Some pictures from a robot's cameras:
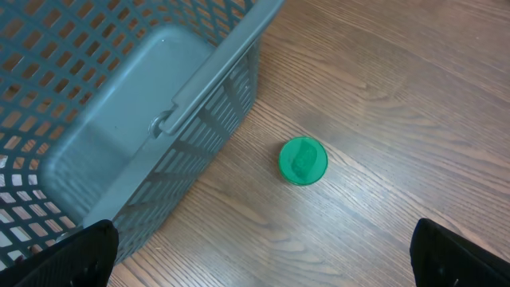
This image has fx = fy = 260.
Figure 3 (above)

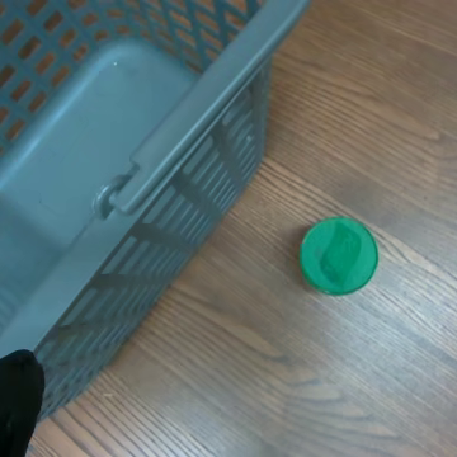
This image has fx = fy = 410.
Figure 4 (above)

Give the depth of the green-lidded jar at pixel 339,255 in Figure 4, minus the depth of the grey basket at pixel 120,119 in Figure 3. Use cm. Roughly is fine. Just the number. -9
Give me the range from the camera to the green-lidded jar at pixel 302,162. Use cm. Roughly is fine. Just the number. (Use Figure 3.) 35
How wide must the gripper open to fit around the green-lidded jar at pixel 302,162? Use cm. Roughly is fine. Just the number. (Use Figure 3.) 7
